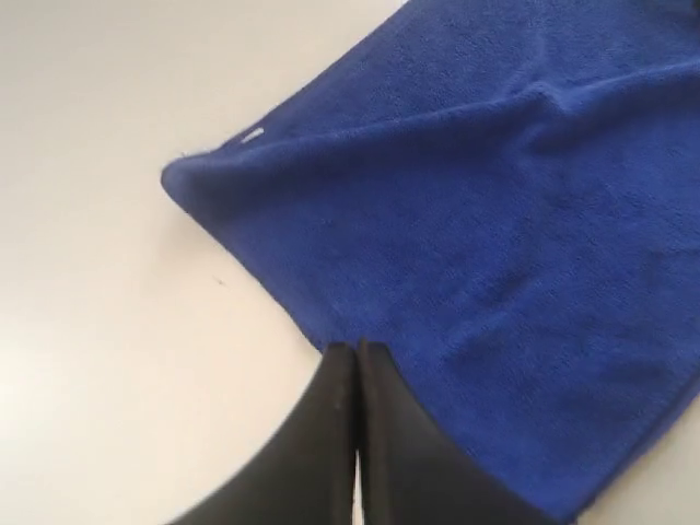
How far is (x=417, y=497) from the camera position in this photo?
64 mm

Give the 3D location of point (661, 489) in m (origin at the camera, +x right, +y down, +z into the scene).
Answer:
(0.145, 0.116, 0.251)

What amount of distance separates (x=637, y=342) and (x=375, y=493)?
0.246 meters

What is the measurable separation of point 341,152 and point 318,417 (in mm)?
249

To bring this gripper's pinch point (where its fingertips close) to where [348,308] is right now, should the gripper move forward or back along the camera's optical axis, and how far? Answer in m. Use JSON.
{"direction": "forward", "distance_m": 0.167}

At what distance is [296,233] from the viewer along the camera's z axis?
0.307 metres

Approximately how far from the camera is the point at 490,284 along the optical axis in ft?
0.941

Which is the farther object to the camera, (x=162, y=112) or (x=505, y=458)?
(x=162, y=112)

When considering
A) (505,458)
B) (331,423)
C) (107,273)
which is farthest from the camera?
(107,273)

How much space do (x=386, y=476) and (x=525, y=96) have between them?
0.977 ft

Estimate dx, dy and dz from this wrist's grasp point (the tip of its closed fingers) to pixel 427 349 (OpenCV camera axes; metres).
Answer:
(0.039, 0.025, 0.157)

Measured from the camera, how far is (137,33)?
0.388 m

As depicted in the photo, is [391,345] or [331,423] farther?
[391,345]

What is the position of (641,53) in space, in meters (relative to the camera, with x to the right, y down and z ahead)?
(0.179, -0.113, 0.332)

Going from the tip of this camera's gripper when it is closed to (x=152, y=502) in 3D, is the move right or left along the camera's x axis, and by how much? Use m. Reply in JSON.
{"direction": "left", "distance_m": 0.099}

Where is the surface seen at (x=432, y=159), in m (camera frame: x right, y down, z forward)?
(0.050, -0.047, 0.317)

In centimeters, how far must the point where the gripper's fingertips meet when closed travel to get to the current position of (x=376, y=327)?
16.4

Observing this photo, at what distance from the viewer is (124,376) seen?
29.6 cm

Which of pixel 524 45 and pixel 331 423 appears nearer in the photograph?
pixel 331 423

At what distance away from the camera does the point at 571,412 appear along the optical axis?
0.260m

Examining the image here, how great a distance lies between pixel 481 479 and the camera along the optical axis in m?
0.069

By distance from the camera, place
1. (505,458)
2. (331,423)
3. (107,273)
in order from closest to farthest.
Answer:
(331,423) → (505,458) → (107,273)

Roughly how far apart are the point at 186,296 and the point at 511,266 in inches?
7.20

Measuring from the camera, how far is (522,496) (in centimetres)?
24.9

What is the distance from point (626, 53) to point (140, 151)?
311mm

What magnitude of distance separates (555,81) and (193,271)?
245mm

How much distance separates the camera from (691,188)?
29.7 centimetres
